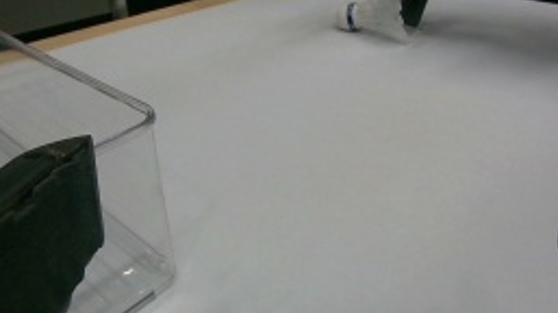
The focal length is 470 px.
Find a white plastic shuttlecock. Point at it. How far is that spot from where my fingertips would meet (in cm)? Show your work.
Where the fingertips would meet: at (326, 170), depth ≈ 11.4 cm
White plastic shuttlecock: at (374, 14), depth ≈ 46.0 cm
Forward = object depth − fingertip depth = 46.0 − 11.4 = 34.6 cm
Right of the fingertips ≈ 7.6 cm
Down from the fingertips ≈ -13.0 cm
Total distance = √(forward² + right² + down²) = √(34.6² + 7.6² + (-13.0)²) = 37.7 cm
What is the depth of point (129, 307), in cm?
18.7
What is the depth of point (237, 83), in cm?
37.1
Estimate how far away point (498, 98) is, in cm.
35.0
